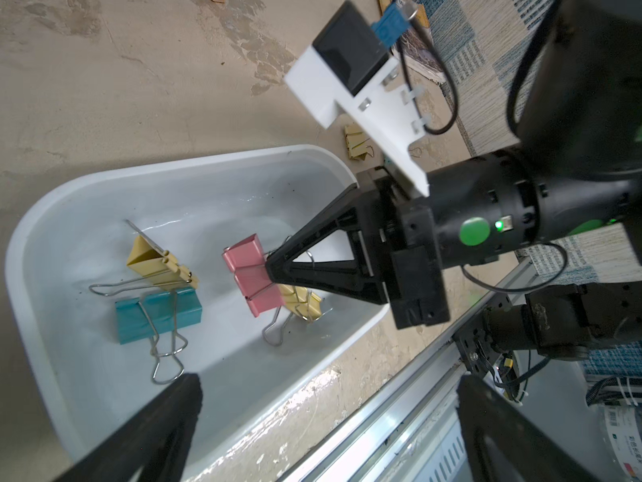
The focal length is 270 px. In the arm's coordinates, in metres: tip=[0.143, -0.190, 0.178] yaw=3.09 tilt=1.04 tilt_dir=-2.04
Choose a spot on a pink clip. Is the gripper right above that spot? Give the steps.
Pink clip: at (244, 255)
Spot straight below the gripper: (224, 377)
Error right in the picture ~ -0.015 m, ignoring height (the point only appears right of the landing spot because of the viewpoint)
Error up in the picture ~ 0.068 m
Picture right, in the arm's axes = (cos(yaw), sin(yaw)) = (cos(3.09), sin(3.09)) = (-0.999, 0.052)
Picture up, in the arm's axes = (-sin(yaw), cos(yaw)) = (-0.052, -0.999)
Move = error right * picture right + error up * picture up = -0.015 * (-0.999, 0.052) + 0.068 * (-0.052, -0.999) = (0.011, -0.069) m
New position = tip + move = (0.143, -0.190) + (0.011, -0.069) = (0.154, -0.259) m
Distance to move = sqrt(0.011**2 + (-0.069)**2) = 0.070 m
Lined up (within 0.02 m)? 0.070 >= 0.02, so no
